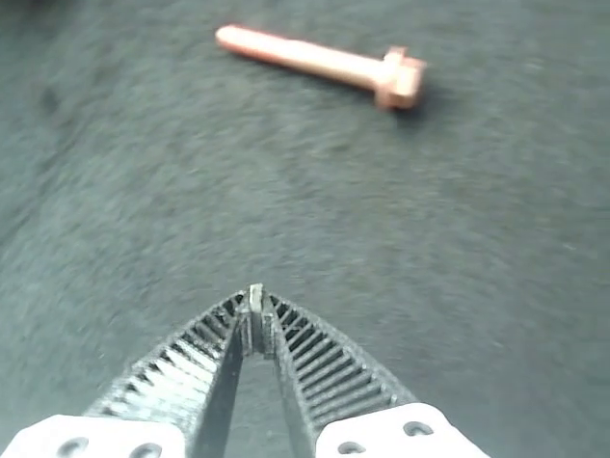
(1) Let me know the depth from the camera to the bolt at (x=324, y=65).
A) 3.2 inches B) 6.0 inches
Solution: B
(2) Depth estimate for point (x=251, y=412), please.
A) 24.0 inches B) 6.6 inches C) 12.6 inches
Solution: B
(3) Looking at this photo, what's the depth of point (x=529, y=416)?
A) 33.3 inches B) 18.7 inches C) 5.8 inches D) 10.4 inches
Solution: C
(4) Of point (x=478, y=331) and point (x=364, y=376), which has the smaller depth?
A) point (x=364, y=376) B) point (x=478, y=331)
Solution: A
